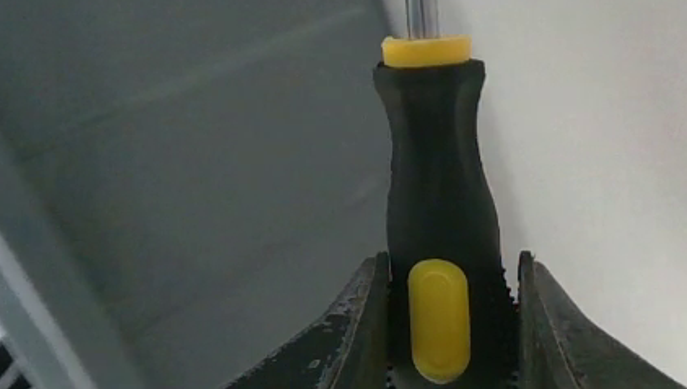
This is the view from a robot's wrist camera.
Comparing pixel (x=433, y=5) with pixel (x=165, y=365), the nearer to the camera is pixel (x=433, y=5).
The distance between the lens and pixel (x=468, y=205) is 0.13 metres.
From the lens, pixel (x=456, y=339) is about 0.13 metres away.
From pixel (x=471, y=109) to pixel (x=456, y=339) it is 0.04 metres.
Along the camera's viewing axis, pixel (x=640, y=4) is 0.20 metres out.
